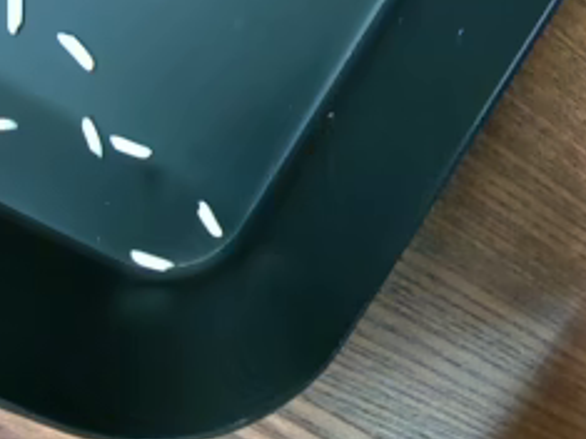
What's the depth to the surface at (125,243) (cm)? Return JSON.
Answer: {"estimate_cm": 14.5}
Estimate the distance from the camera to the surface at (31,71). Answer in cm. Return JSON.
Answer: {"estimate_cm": 13.6}
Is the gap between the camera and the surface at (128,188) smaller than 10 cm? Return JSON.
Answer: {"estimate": false}
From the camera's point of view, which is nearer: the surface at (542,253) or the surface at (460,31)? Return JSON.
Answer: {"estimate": "surface at (460,31)"}
